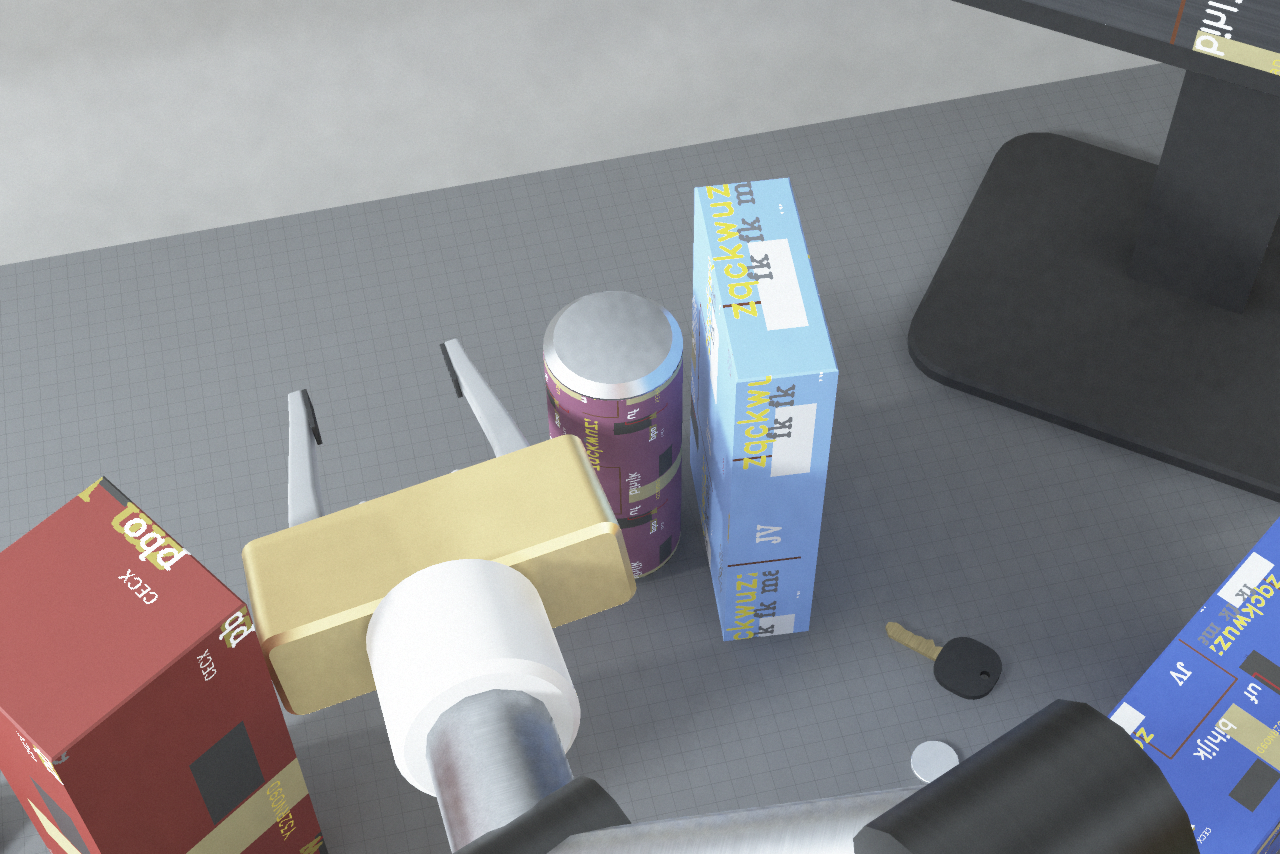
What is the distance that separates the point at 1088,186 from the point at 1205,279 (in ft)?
0.280

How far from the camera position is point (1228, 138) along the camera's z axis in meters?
0.819

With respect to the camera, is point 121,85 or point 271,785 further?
point 121,85

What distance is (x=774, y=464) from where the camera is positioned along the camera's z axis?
27.69 inches

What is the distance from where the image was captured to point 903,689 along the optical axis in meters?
0.786

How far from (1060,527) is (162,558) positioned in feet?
1.341

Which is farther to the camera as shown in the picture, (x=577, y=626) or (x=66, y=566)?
(x=577, y=626)

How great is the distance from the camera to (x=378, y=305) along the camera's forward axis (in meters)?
0.913

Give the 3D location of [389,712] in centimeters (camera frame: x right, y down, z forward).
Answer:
(-7.7, 8.8, 59.5)

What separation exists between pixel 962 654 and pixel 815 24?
40.3 centimetres

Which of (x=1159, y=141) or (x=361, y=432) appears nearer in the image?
(x=361, y=432)

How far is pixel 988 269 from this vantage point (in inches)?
35.81

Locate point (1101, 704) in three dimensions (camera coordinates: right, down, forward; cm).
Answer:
(18.7, 11.2, 78.1)

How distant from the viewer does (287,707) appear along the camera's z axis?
2.107 ft

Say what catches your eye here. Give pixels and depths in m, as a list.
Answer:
- can (623, 411): 0.720 m
- key (955, 662): 0.790 m

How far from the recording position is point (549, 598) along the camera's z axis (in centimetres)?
64.5

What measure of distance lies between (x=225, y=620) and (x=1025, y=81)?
2.277 feet

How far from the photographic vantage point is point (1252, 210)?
84.2 centimetres
